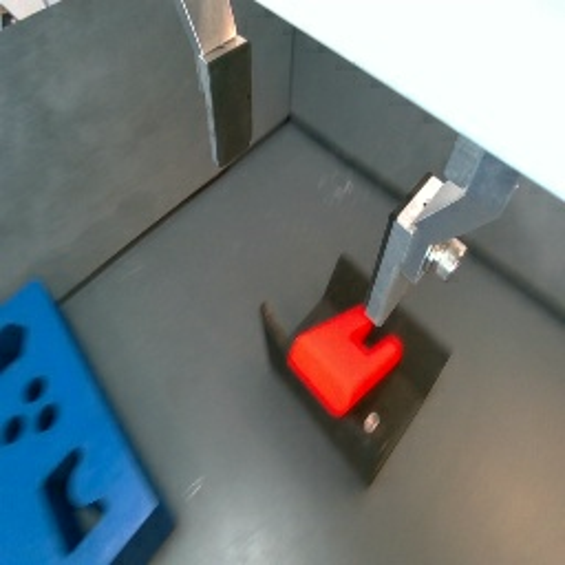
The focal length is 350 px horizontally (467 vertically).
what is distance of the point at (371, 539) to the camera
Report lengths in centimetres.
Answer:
26.0 cm
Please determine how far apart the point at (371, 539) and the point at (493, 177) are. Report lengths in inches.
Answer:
9.5 in
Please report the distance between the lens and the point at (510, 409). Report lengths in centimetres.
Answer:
29.6 cm
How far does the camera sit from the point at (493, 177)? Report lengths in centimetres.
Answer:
8.5 cm
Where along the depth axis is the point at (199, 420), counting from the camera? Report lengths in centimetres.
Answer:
31.5 cm
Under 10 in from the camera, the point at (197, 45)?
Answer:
Yes
